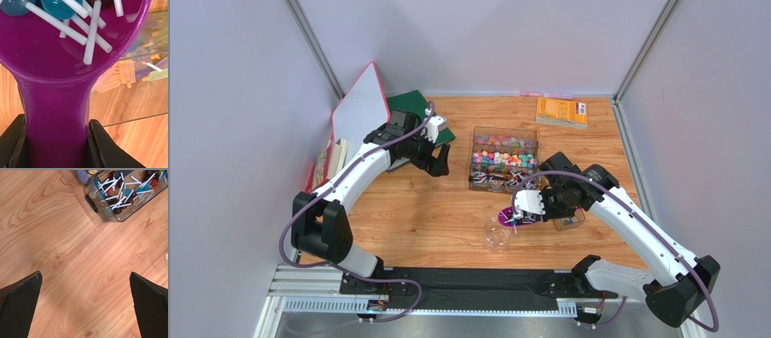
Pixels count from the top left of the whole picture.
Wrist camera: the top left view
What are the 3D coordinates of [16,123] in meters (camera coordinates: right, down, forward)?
(-0.027, 0.016, 0.126)

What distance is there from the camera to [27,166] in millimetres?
103

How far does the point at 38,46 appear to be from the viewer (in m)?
0.103

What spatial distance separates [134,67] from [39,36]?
24.9 cm

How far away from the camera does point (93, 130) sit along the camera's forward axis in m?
0.118

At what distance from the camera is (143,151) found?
44.8 centimetres

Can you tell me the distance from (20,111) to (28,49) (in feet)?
0.827

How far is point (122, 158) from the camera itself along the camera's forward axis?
9.2cm

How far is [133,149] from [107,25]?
35.4cm

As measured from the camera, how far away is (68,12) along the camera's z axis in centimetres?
10.3

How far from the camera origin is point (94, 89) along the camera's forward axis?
35.1 cm

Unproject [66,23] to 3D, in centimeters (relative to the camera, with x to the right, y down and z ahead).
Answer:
(-0.6, -2.0, 10.5)

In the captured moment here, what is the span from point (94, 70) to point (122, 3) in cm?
2.5

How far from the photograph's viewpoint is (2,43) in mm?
99

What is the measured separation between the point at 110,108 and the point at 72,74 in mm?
282

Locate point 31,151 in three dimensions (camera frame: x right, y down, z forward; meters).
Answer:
(-0.018, 0.024, 0.110)

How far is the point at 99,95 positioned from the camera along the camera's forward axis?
1.173ft
